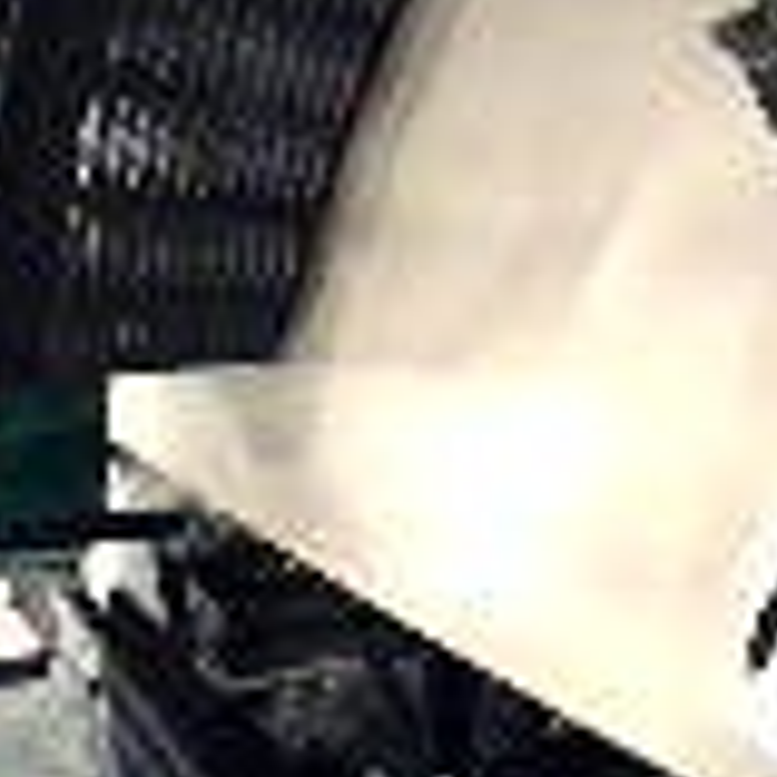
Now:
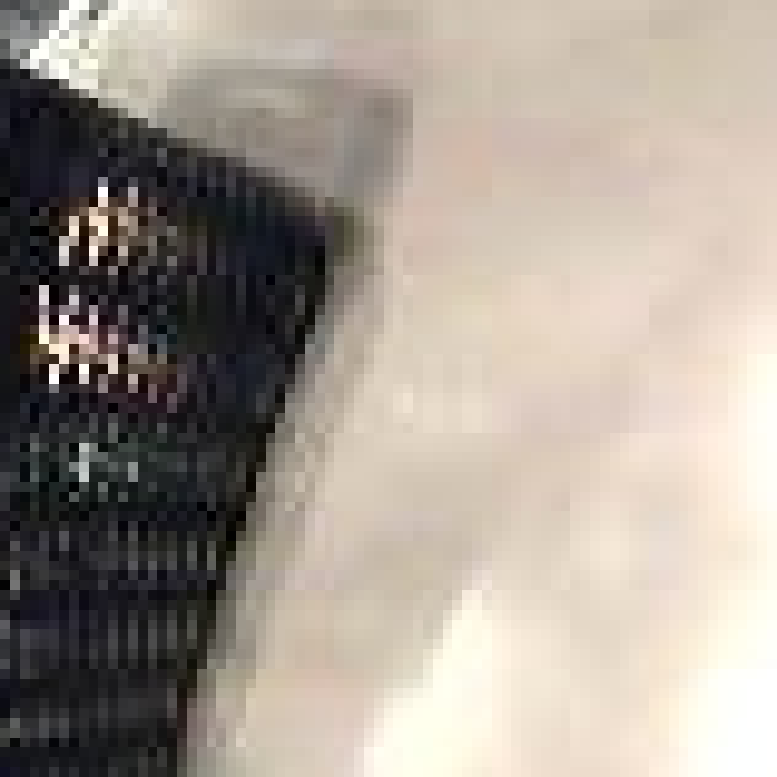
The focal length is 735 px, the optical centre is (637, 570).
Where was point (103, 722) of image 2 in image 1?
[237, 166]
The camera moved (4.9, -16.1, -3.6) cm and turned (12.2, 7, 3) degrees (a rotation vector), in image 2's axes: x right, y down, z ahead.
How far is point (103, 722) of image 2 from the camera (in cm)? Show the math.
Same point in image 1: (237, 166)
Lens distortion: too large to triangulate
Depth ≈ 27.8 cm
